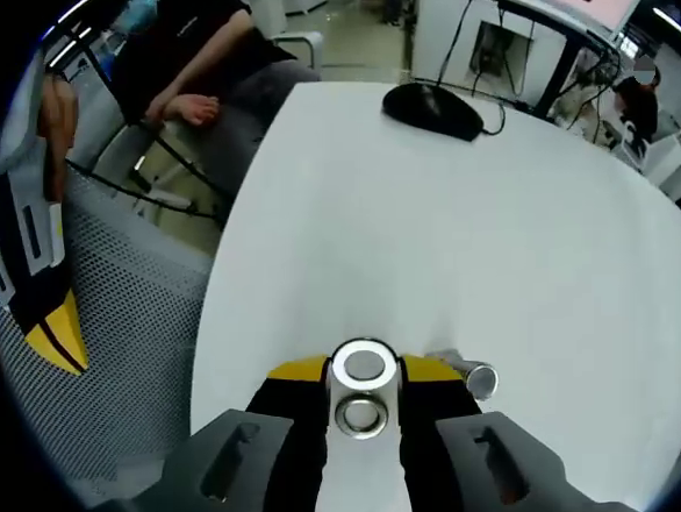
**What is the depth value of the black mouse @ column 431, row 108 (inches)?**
8.5 in

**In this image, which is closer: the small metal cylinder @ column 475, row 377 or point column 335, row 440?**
the small metal cylinder @ column 475, row 377

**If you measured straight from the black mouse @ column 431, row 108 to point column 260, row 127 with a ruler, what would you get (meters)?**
0.540 m

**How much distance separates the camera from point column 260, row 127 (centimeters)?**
59.9 cm

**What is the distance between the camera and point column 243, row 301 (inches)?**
7.1 in

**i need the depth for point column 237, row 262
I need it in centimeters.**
19.3 cm

